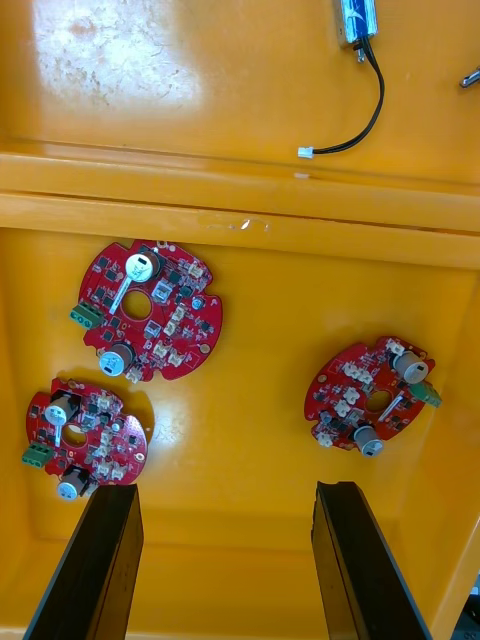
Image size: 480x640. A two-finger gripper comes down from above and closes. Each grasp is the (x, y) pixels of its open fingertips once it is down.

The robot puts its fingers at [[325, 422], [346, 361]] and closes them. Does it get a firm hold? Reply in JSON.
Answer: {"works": false, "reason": "too_narrow"}

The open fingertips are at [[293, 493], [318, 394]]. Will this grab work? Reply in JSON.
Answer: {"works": false, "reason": "finger_hits_object"}

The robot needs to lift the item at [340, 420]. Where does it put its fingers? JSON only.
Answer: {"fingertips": [[299, 372], [411, 413]]}

